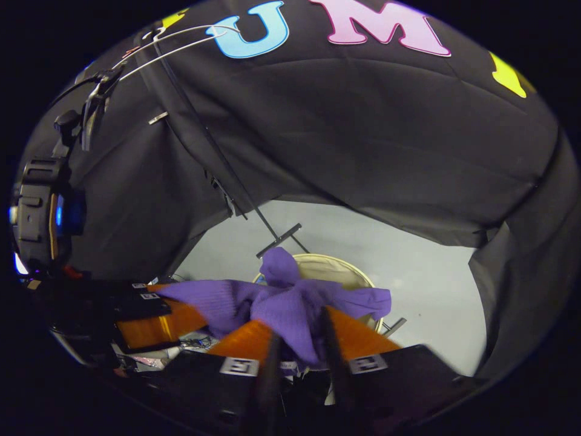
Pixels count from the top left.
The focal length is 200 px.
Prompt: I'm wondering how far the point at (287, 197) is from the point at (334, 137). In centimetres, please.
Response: 56.5 centimetres.

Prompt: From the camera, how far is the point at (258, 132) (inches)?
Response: 27.7 inches.

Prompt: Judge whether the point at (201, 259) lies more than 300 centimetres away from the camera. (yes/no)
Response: No.

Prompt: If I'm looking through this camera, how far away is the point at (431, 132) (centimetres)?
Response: 39.8 centimetres.

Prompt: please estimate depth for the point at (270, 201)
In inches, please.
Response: 46.9 inches.

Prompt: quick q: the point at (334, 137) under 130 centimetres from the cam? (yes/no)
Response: Yes.

